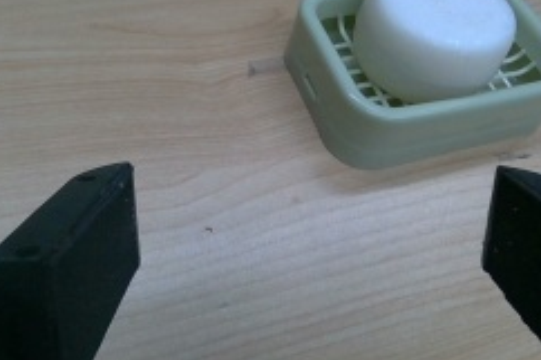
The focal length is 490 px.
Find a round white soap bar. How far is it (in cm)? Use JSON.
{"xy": [437, 25], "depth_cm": 19.6}
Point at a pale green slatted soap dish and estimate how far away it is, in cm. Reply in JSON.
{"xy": [381, 133], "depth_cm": 19.6}
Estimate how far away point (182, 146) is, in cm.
20.8
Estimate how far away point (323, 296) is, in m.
0.18
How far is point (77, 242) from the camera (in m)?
0.07
